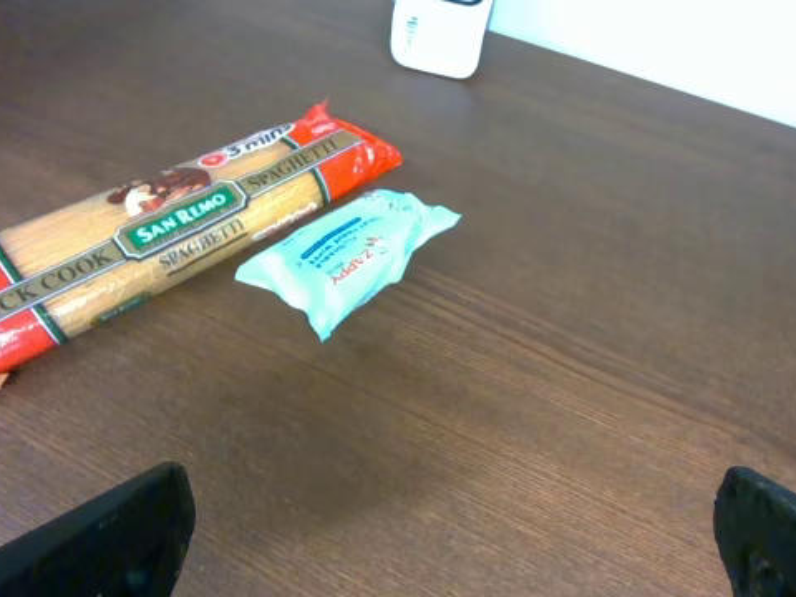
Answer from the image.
<question>fingertips to the orange spaghetti pack at (38, 281), forward component along the gripper's pointing direction only?
A. 9.2 cm B. 19.4 cm C. 40.9 cm</question>
<answer>B.</answer>
<question>Is the closest approach of the TCP's axis to the teal packet at (342, 257) within 4 cm?
A. Yes B. No</question>
<answer>B.</answer>
<question>L/R offset to the orange spaghetti pack at (38, 281) from the tips?
A. 22.7 cm to the right B. 22.7 cm to the left</question>
<answer>B.</answer>
<question>How far forward, along the gripper's axis, is the teal packet at (342, 257) from the tips of the jaws?
A. 23.3 cm B. 39.8 cm C. 13.7 cm</question>
<answer>A.</answer>
